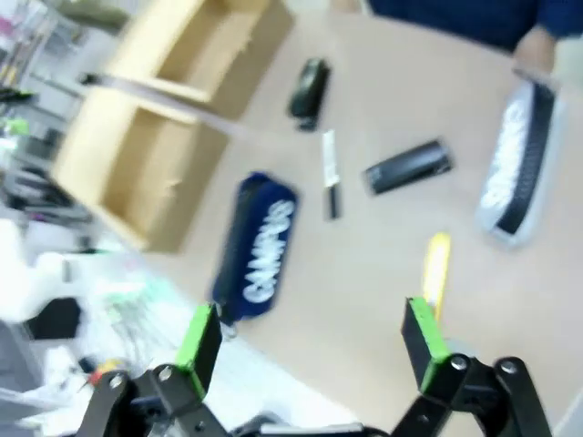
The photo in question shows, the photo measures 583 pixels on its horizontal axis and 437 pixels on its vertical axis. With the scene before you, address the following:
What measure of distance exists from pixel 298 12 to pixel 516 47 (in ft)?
1.354

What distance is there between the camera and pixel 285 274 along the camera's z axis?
1.616ft

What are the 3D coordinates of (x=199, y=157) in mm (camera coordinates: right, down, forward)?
(-152, -113, 528)

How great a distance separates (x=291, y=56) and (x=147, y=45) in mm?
323

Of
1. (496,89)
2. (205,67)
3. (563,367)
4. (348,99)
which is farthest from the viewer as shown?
(205,67)

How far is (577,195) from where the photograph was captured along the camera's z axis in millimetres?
325

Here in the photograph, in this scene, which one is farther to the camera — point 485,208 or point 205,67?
point 205,67

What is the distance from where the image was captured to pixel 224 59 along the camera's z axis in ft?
2.009

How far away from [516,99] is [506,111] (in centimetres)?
2.9

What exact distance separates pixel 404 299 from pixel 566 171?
292 millimetres

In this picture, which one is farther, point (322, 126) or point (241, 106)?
point (241, 106)

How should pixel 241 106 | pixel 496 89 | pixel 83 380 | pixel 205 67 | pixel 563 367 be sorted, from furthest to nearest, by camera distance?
1. pixel 83 380
2. pixel 205 67
3. pixel 241 106
4. pixel 496 89
5. pixel 563 367

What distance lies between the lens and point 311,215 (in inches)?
19.16

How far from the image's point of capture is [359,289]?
0.441 m

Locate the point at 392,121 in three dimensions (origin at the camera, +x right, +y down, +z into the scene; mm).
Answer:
(147, -151, 454)

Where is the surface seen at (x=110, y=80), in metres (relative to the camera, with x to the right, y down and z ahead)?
(-0.414, -0.331, 0.633)

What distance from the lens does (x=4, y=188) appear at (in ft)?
4.873

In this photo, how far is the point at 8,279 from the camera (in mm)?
505

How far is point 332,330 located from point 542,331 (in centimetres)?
29.2

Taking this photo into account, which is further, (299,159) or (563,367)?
(299,159)

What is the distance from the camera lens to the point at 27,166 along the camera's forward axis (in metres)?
1.576

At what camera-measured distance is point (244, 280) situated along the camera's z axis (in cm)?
45.6

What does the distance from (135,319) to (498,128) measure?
3.006ft
